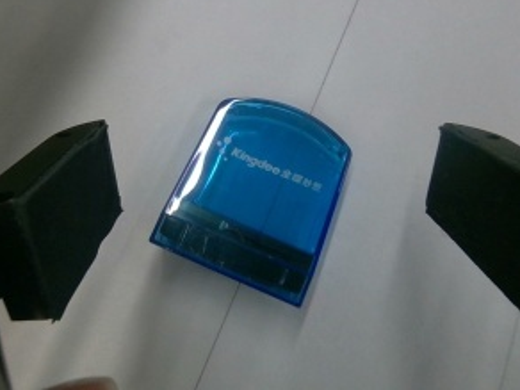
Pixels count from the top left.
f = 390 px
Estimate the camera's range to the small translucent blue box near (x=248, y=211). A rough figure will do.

approximately 0.12 m

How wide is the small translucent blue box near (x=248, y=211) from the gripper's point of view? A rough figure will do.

approximately 0.05 m

